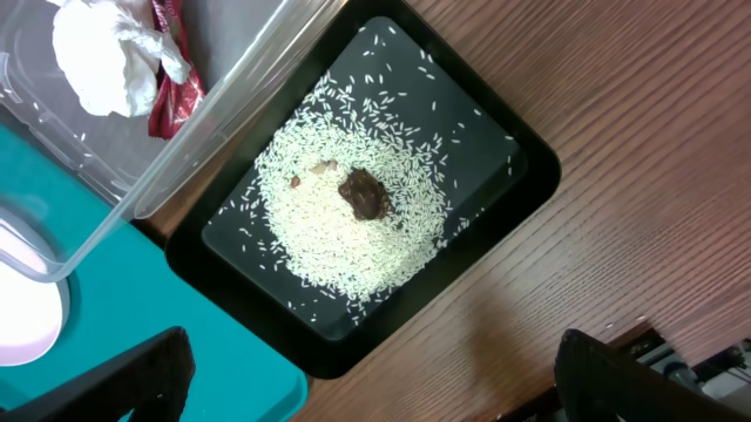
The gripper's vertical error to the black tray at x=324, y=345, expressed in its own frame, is 19.9 centimetres down.
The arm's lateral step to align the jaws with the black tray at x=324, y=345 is 4.7 centimetres left.
